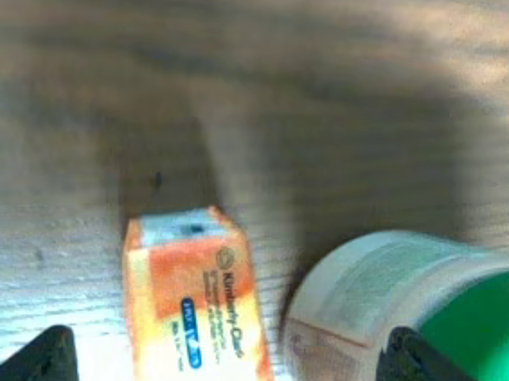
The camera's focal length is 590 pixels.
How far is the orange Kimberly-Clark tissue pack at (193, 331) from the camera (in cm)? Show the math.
Actual span ≈ 2.7 cm
Edge pixels: (132, 342), (262, 321)
Span in the image = sqrt((262 - 132)^2 + (342 - 321)^2) = 132 px
Distance from the camera = focal length * actual span / span in the image = 590 * 2.7 / 132 = 12.1 cm
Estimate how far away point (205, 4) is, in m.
0.170
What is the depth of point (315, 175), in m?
0.178
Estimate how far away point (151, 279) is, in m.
0.117
